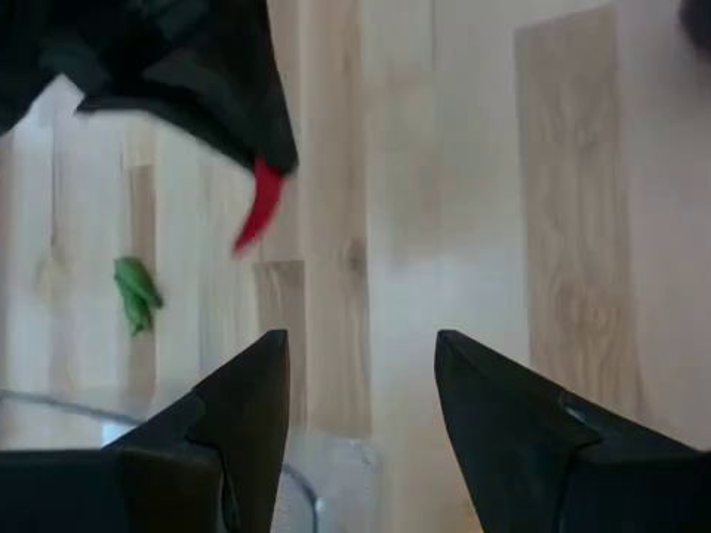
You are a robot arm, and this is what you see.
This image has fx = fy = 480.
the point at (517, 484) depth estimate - 73 millimeters.
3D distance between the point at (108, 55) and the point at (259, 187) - 77 millimeters.
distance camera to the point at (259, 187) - 211 millimeters.
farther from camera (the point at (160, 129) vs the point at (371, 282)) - The point at (160, 129).
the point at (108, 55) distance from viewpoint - 157 millimeters.
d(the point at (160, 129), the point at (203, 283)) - 129 millimeters.
